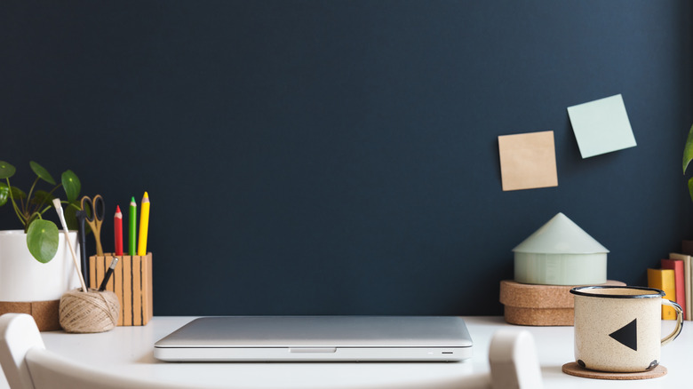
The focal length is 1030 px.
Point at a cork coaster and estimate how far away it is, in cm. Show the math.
Position in the image: (611, 375)
Edge pixels: (563, 371), (665, 375)
Span in the image = √((665 - 563)² + (375 - 371)²) = 102 px
Actual span ≈ 10.0 cm
Depth = focal length × actual span / span in the image = 1030 × 10.0 / 102 = 101.0 cm
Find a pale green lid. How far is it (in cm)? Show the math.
Position in the image: (561, 239)
Edge pixels: (513, 249), (608, 250)
Span in the image = √((608 - 513)² + (250 - 249)²) = 95 px
Actual span ≈ 12.0 cm
Depth = focal length × actual span / span in the image = 1030 × 12.0 / 95 = 130.1 cm
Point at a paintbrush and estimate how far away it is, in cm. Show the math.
Position in the image: (68, 241)
Edge pixels: (55, 199), (84, 290)
Span in the image = √((84 - 55)² + (290 - 199)²) = 96 px
Actual span ≈ 12.0 cm
Depth = focal length × actual span / span in the image = 1030 × 12.0 / 96 = 128.8 cm
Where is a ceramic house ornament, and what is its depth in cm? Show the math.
Position in the image: (561, 256)
Edge pixels: (514, 254), (606, 257)
Span in the image = √((606 - 514)² + (257 - 254)²) = 92 px
Actual span ≈ 11.5 cm
Depth = focal length × actual span / span in the image = 1030 × 11.5 / 92 = 128.8 cm
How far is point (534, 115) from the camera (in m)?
1.39
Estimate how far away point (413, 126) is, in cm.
140.1
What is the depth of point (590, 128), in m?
1.38
